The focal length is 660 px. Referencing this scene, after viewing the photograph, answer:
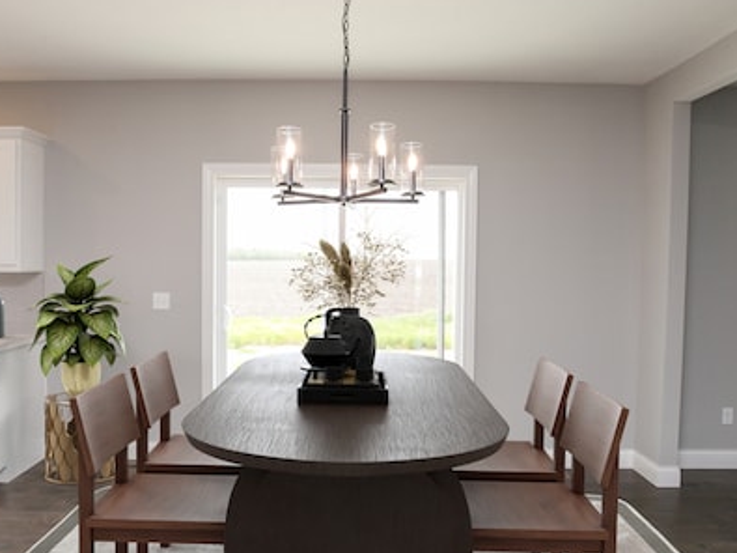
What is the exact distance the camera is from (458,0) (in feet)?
9.79

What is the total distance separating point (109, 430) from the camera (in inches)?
86.3

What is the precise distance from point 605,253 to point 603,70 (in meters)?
1.15

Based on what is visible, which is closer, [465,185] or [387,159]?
[387,159]

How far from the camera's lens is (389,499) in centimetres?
190

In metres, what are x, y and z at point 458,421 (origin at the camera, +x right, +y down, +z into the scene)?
(0.28, 0.45, 2.06)

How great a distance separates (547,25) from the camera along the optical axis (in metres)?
3.30

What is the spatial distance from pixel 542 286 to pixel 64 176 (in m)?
3.24

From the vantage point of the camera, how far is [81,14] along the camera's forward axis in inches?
121

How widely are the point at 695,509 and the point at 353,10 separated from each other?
3.18 metres

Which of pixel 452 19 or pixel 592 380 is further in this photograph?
pixel 592 380

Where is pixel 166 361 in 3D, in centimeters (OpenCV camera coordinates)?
(-92, 39, 293)

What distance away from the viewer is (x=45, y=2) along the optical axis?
9.64ft

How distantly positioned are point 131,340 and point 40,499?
113 centimetres

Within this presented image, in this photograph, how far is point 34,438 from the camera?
415 cm

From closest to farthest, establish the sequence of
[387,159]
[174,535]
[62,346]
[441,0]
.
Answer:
[174,535]
[387,159]
[441,0]
[62,346]

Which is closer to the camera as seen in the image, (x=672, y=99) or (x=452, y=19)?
(x=452, y=19)

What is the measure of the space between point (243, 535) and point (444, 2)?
2.39 metres

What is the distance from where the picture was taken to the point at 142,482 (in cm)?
233

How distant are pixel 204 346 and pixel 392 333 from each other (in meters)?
1.28

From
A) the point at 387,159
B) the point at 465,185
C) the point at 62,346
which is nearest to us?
the point at 387,159

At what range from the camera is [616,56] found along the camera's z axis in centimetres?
380

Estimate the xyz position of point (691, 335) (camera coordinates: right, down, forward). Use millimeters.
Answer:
(2088, 384, 4389)
